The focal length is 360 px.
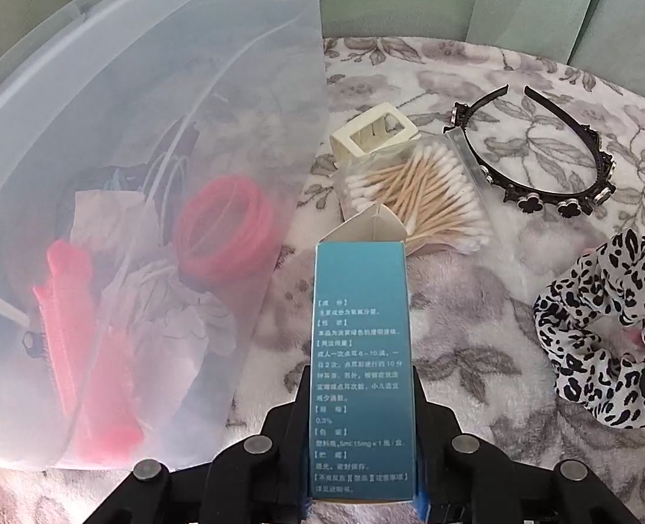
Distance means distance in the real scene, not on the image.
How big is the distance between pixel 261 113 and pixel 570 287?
161 millimetres

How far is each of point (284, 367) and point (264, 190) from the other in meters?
0.09

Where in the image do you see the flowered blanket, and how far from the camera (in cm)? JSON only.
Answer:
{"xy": [475, 350], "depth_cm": 16.2}

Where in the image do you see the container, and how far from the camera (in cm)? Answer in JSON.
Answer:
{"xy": [133, 73], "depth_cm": 6.3}

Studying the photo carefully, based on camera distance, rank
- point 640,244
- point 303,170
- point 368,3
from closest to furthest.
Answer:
point 640,244 < point 303,170 < point 368,3

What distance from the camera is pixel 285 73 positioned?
0.549 ft

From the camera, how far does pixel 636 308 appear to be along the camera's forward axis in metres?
0.10

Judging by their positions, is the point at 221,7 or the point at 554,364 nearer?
the point at 221,7

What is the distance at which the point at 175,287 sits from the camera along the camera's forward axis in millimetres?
115

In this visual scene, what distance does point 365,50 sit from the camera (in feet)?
1.06

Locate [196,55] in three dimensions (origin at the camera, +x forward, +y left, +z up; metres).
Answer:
(0.088, 0.037, 0.059)

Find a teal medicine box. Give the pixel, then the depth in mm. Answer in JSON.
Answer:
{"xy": [361, 368], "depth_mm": 84}

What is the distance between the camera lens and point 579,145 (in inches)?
8.77

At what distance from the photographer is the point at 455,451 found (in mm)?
71

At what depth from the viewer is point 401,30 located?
30.6 centimetres

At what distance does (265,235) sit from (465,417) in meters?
0.13

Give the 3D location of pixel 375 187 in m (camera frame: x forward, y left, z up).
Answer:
(0.186, -0.027, 0.039)

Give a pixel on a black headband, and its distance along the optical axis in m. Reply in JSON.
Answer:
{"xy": [547, 173], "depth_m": 0.210}

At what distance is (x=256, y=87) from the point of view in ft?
0.46

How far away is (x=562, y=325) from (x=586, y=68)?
1.012 ft

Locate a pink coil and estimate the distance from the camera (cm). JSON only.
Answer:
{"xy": [228, 226], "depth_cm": 14.7}

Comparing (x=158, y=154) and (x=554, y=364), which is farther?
(x=554, y=364)
